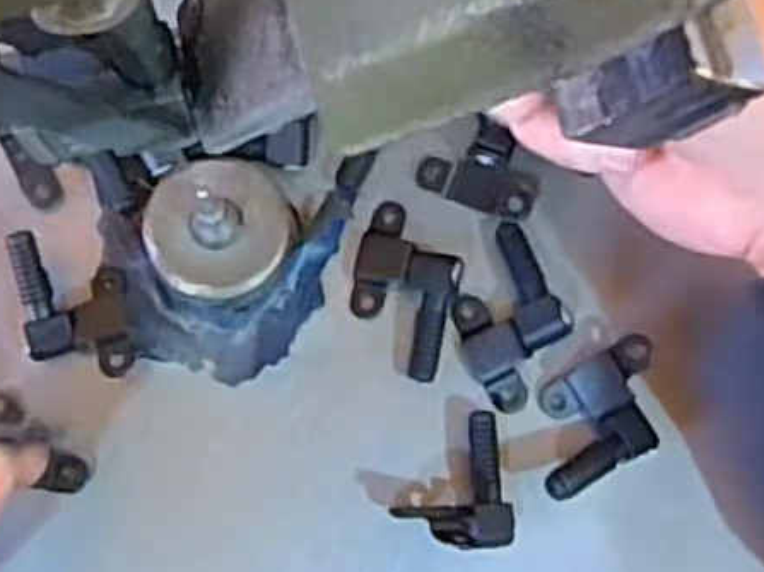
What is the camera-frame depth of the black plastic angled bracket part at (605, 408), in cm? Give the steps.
Opposite edges: (646, 337), (551, 499)
Actual size across the line of sight ≈ 5.1 cm
Size in the image = √((646 - 551)² + (499 - 337)²) = 188 px
Focal length ≈ 1140 px
Depth = focal length × actual size / size in the image = 1140 × 5.1 / 188 = 30.9 cm
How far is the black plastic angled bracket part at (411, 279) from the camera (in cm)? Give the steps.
Opposite edges: (383, 203), (431, 382)
Actual size across the line of sight ≈ 5.2 cm
Size in the image = √((431 - 383)² + (382 - 203)²) = 185 px
Depth = focal length × actual size / size in the image = 1140 × 5.2 / 185 = 32.0 cm
